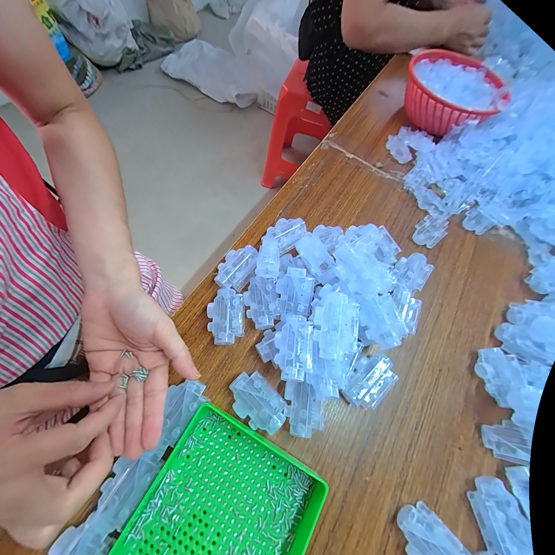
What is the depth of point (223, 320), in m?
0.296
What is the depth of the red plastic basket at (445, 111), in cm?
51.5
